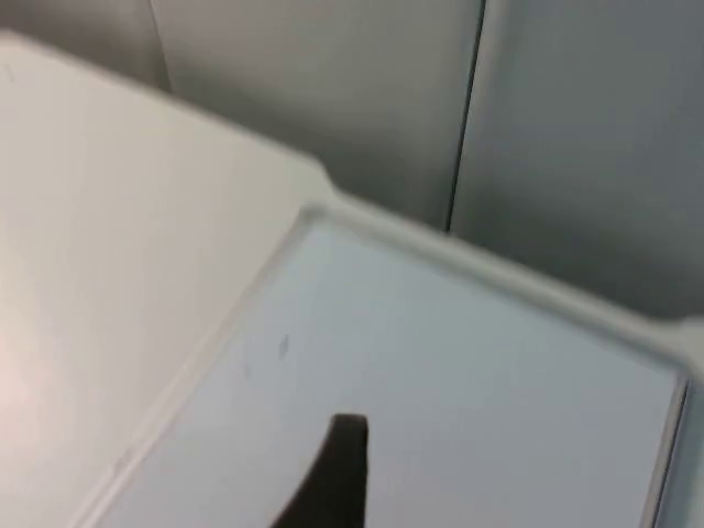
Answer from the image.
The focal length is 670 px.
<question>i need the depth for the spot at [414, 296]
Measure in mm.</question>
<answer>697</answer>
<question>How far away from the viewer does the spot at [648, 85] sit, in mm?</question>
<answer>533</answer>
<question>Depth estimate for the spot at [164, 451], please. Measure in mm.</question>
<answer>580</answer>
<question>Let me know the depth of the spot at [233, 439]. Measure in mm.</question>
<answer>587</answer>
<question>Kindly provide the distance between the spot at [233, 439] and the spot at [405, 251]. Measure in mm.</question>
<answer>284</answer>
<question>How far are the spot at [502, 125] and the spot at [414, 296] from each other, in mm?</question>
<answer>190</answer>
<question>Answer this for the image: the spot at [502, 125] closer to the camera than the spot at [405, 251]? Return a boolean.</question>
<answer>True</answer>
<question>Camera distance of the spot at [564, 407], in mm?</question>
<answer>611</answer>
